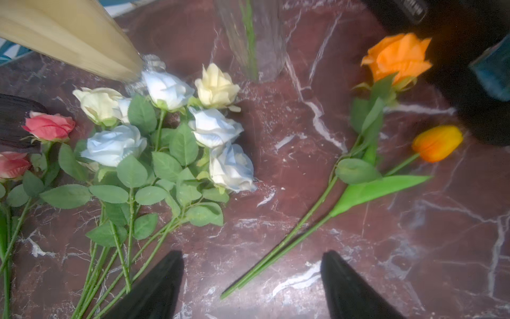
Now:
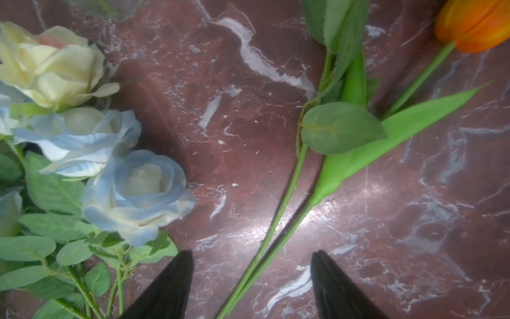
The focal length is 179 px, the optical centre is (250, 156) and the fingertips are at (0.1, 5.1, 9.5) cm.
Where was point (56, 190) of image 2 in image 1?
[183, 146]
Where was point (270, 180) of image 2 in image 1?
[307, 193]
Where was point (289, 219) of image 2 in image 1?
[311, 223]
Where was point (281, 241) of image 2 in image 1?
[301, 237]
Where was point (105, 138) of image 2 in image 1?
[232, 130]
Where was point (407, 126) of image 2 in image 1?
[392, 184]
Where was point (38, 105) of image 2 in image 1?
[200, 101]
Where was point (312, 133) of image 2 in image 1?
[342, 171]
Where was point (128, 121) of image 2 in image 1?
[240, 127]
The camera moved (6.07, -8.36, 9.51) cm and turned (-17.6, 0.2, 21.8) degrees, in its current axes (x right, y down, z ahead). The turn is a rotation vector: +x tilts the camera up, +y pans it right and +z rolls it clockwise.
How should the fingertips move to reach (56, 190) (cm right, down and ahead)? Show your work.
Same point in image 1: (183, 146)
Lens distortion: small
Without the rotation = (183, 146) rotated by (17.6, -0.2, -21.8) degrees = (170, 117)
Disparity in x = 170 - 56 = 114 px
Pixels from centre = 170 - 250 = -80 px
Depth = (focal length * move right - pixels from centre * move ahead) / disparity = (179 * 6.07 - (-80) * 9.51) / 114 = (1086.53 - (-760.8)) / 114 = 1847.33 / 114 = 16.2 cm
Right of the camera: about -17.6 cm
Down from the camera: about 2.8 cm
Offset = (right, down, depth) - fingertips = (-17.6, 2.8, 16.2) - (0.1, 5.1, 9.5) = (-17.7, -2.3, 6.7) cm
If I closed now, would that point be between the fingertips? no
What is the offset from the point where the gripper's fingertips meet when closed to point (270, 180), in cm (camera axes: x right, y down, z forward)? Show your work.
Same point in image 1: (307, 193)
Lens distortion: small
Without the rotation = (307, 193) rotated by (17.6, -0.2, -21.8) degrees = (306, 115)
Disparity in y = 115 - 180 = -65 px
Pixels from centre = 115 - 156 = -41 px
Depth = (focal length * move down - pixels from centre * move ahead) / disparity = (179 * (-8.36) - (-41) * 9.51) / (-65) = (-1496.44 - (-389.91)) / (-65) = -1106.53 / (-65) = 17.0 cm
Right of the camera: about 1.9 cm
Down from the camera: about 2.1 cm
Offset = (right, down, depth) - fingertips = (1.9, 2.1, 17.0) - (0.1, 5.1, 9.5) = (1.8, -3.0, 7.5) cm
If I closed now, would that point be between the fingertips? no
